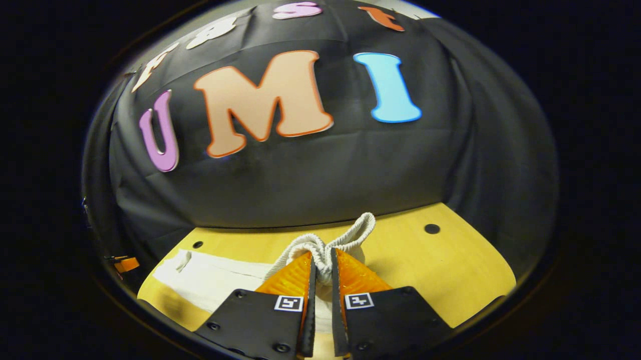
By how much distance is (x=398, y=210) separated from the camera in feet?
1.706

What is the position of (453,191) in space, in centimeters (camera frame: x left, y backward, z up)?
(-54.1, -48.8, -3.1)

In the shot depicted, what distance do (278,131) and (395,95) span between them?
360 millimetres

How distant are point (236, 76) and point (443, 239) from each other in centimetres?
79.5

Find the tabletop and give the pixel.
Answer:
[450, 270]

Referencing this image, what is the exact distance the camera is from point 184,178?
40.8 cm

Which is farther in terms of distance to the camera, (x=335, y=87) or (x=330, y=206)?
(x=330, y=206)

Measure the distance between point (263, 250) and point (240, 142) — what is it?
374mm

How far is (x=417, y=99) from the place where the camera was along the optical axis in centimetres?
36.4

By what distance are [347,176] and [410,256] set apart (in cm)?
31.1

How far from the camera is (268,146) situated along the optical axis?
1.328ft

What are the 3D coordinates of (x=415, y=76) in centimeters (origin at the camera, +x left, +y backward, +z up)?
(-31.0, -33.6, 39.9)

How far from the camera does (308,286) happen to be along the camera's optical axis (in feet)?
0.266

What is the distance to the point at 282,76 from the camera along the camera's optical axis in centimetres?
32.1

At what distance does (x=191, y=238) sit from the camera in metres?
0.502

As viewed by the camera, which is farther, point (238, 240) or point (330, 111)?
point (238, 240)

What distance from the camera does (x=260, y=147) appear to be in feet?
1.324
